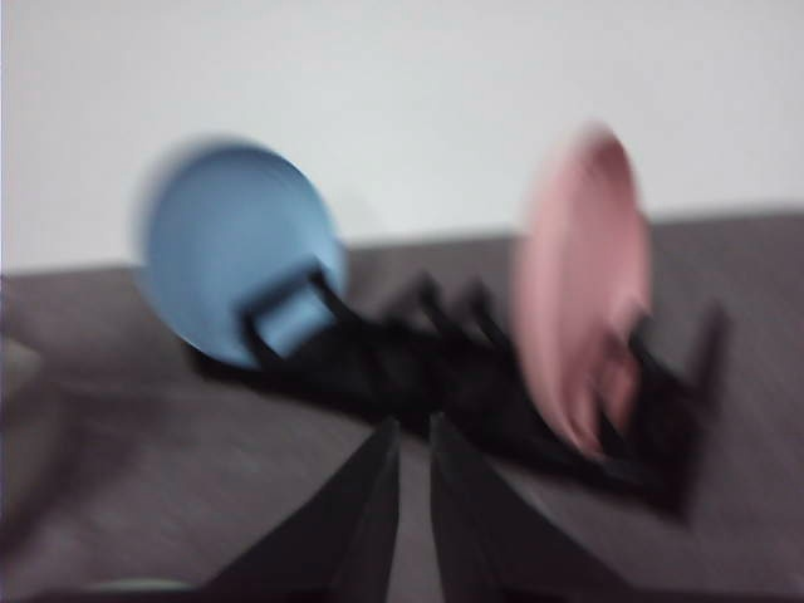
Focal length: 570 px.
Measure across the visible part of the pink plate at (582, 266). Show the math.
Real size ≈ 17.6 cm
Opposite edges: (574, 445), (588, 130)
Size in pixels = √((588 - 574)² + (445 - 130)²) = 315 px
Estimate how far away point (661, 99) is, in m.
0.66
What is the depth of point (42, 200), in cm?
77.2
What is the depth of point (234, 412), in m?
0.46
